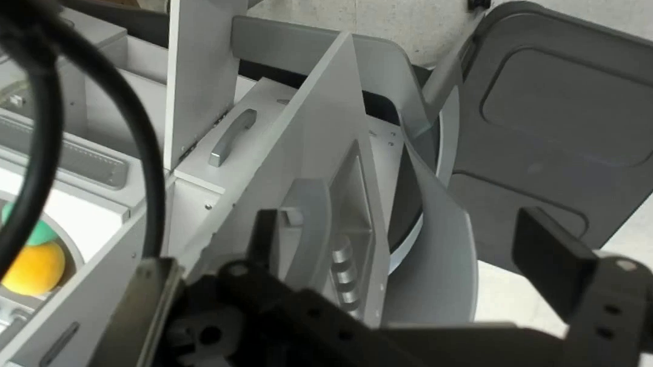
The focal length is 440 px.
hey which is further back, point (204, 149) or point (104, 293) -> point (204, 149)
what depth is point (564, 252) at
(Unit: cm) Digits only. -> 13.4
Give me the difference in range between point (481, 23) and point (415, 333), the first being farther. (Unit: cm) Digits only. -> 76.7
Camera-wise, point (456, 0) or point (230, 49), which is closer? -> point (230, 49)
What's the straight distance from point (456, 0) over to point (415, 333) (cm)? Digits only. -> 113.6
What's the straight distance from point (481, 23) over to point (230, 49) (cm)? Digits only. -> 53.6
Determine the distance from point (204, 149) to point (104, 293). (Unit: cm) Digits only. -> 20.5
